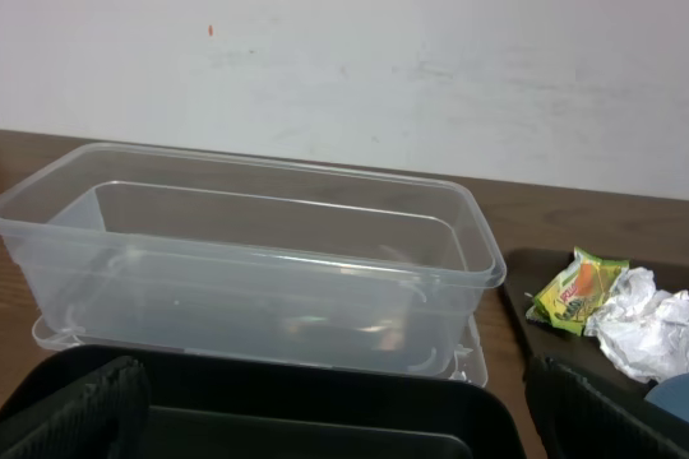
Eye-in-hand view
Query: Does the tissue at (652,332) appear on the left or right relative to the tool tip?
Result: right
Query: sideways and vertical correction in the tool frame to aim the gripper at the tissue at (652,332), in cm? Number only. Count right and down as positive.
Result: 25.4, 14.4
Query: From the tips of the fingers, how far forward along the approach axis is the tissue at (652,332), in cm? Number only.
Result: 18.7
